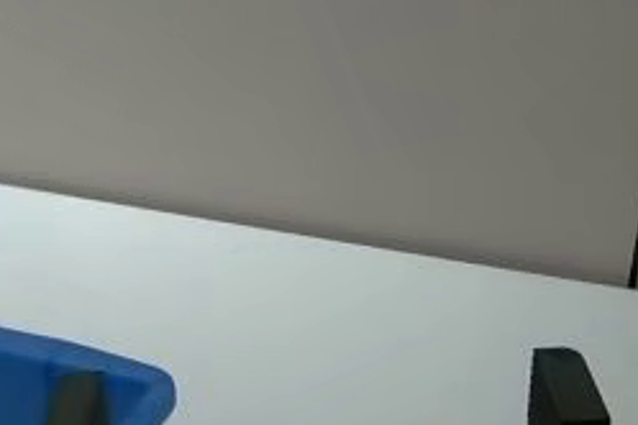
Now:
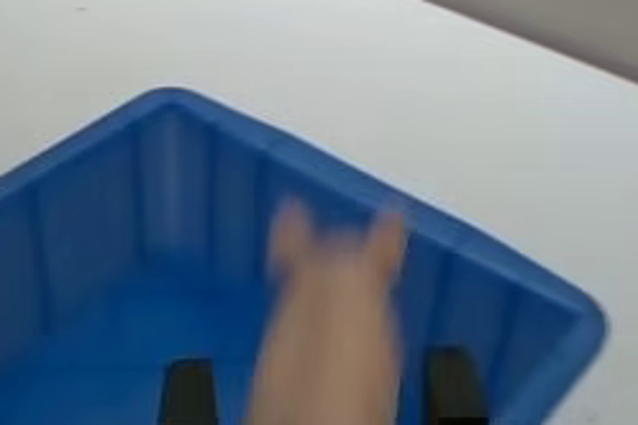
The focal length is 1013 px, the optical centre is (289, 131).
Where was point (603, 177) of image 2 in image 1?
[205, 300]
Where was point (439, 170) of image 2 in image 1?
[67, 324]
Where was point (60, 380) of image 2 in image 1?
out of view
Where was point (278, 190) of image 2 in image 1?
out of view
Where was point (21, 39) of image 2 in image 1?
out of view
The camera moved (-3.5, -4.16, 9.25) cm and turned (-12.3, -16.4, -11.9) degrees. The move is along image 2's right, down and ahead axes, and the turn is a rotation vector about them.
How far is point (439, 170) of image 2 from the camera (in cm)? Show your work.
Same point in image 1: (67, 324)
Lens distortion: small
With the camera's turn undone = (67, 324) rotated by (12.3, 16.4, 11.9) degrees = (349, 84)
Parallax in x = 349 - 439 = -90 px
Pixels from centre = 349 - 289 = 60 px
Depth = (focal length * move right - pixels from centre * move ahead) / parallax = (1013 * (-3.5) - 60 * 9.25) / (-90) = (-3545.5 - 555) / (-90) = -4100.5 / (-90) = 45.6 cm
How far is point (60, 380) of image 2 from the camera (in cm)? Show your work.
Same point in image 1: out of view, so can't triangulate
Depth: about 33.8 cm
